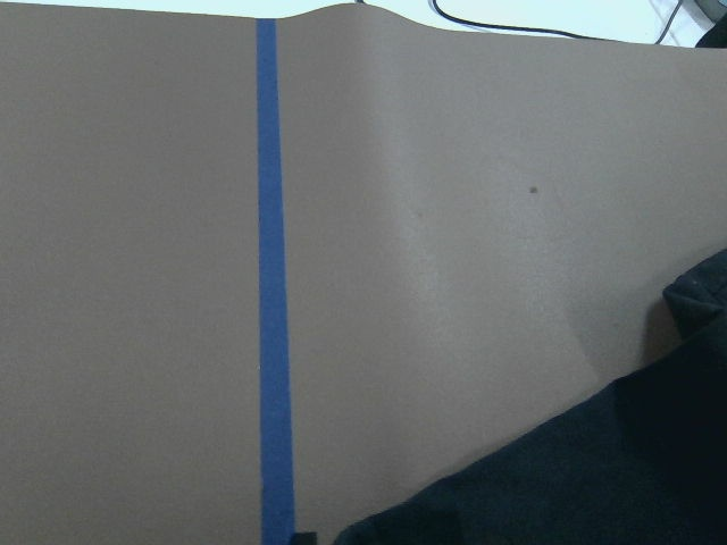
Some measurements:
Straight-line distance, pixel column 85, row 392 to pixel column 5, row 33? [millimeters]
189mm
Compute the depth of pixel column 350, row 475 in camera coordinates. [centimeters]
17.0cm
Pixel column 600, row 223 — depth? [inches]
9.5in
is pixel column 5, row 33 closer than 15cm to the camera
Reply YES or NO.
NO
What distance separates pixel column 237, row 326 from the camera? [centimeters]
19.0cm
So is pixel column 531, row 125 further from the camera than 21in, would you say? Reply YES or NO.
NO
